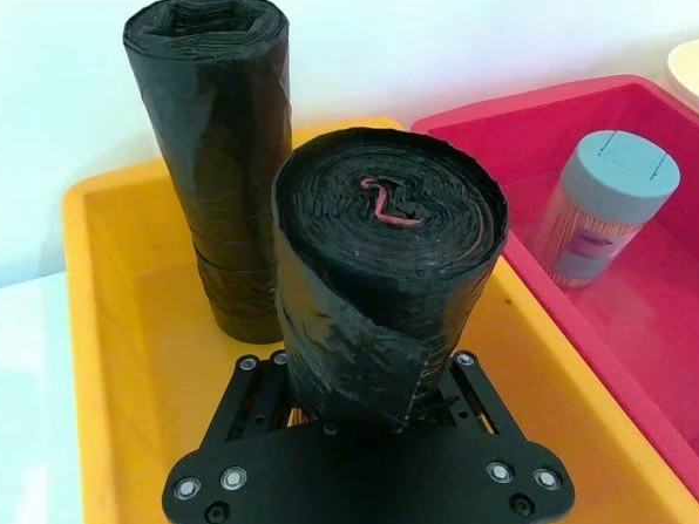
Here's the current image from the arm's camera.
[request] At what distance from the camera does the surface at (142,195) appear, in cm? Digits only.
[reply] 23.2
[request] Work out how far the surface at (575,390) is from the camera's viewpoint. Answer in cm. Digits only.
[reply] 17.1
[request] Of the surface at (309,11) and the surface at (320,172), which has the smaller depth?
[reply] surface at (320,172)
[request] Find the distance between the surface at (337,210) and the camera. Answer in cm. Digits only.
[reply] 8.9
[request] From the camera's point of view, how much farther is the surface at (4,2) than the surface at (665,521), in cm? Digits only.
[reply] 2.6
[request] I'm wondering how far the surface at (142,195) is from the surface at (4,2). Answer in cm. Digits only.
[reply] 9.2
